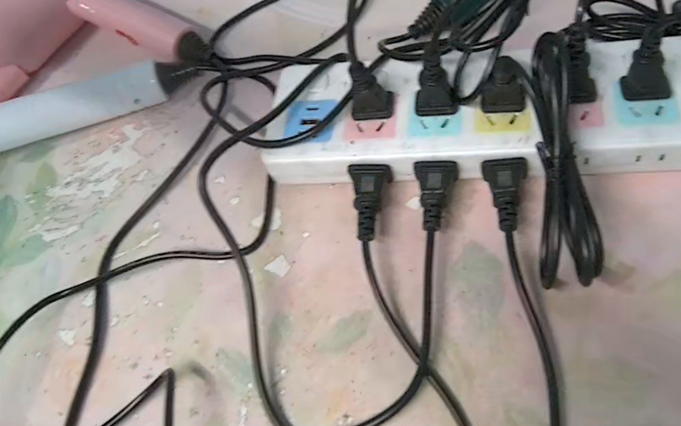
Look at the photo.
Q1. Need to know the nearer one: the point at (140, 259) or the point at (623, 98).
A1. The point at (623, 98)

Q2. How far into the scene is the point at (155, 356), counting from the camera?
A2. Approx. 36.5 cm

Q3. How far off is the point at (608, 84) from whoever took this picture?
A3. Approx. 32.0 cm

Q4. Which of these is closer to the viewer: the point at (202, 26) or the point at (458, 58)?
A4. The point at (458, 58)

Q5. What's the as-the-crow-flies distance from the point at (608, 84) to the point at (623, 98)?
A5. Approx. 1.2 cm

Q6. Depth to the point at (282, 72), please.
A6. Approx. 44.3 cm

